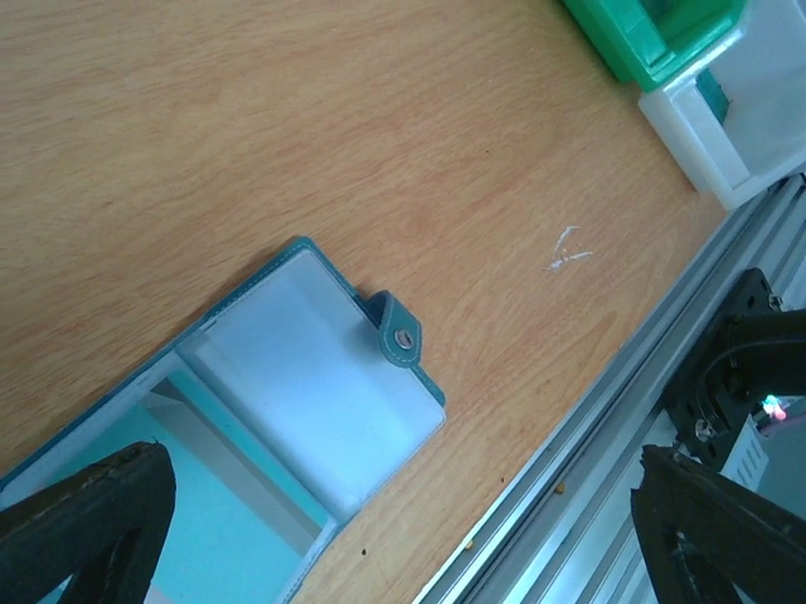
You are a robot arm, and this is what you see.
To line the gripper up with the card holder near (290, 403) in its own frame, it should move 4.5 centimetres to the left and 4.9 centimetres down.
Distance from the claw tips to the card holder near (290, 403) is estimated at 10.7 centimetres.
